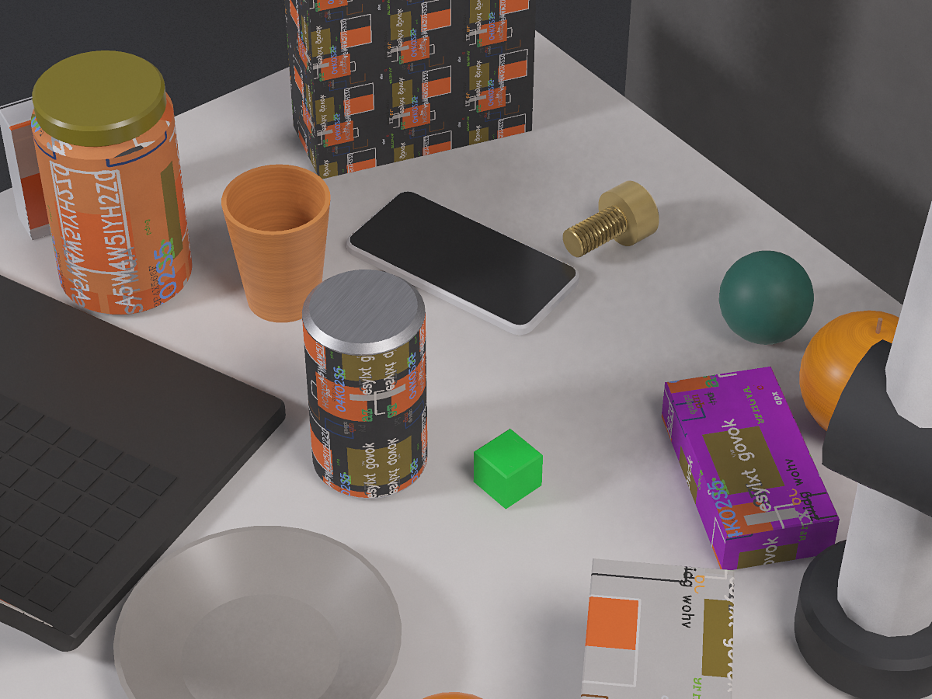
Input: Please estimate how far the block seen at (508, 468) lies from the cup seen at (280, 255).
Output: around 19.5 cm
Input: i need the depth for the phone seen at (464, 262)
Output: around 129.0 cm
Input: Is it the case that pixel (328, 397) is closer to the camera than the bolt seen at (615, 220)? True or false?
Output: true
